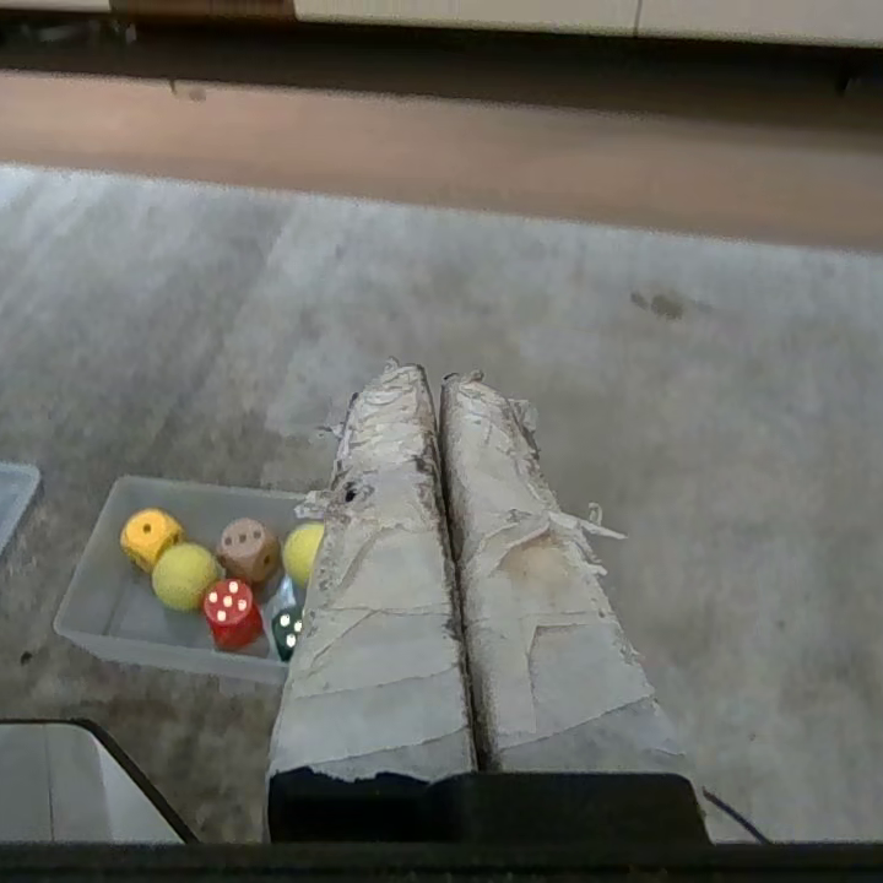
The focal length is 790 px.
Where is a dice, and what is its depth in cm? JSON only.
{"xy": [228, 610], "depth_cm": 75.3}
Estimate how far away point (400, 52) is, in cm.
152.4
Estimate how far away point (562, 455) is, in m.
0.90
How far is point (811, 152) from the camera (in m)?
1.22
